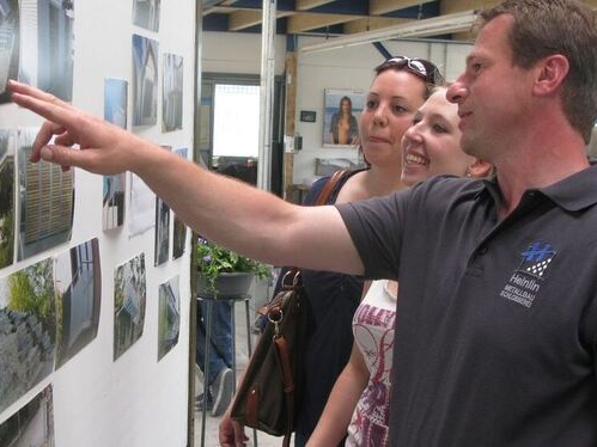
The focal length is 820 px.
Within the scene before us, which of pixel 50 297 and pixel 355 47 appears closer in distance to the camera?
pixel 50 297

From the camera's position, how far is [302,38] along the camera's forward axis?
1264 cm

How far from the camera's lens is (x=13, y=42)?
1050mm

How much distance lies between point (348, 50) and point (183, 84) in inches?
438

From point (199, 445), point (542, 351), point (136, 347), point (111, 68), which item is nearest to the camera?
point (542, 351)

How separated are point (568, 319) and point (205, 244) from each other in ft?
8.96

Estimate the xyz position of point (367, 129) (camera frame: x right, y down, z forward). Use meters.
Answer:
(0.18, -0.24, 2.08)

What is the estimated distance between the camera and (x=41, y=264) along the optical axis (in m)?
1.18

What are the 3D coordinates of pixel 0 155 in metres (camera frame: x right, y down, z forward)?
(-0.38, -0.09, 1.04)

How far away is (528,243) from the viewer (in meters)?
1.21

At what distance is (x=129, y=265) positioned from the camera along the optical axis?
160cm

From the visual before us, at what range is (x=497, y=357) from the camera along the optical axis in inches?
45.8

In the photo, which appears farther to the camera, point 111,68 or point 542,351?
point 111,68

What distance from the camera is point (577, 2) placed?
1273 mm

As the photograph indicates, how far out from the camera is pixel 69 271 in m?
1.29

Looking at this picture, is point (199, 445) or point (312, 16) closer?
point (199, 445)

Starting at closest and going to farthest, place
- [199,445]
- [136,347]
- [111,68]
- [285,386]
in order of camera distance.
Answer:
[111,68] < [136,347] < [285,386] < [199,445]

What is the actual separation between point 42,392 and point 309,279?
0.91 meters

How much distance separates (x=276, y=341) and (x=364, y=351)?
0.30 m

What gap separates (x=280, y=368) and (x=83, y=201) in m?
0.85

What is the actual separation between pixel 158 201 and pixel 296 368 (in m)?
0.57

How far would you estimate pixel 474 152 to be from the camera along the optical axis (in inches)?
52.9

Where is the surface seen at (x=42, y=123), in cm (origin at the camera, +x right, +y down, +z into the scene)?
(-37, -14, 116)
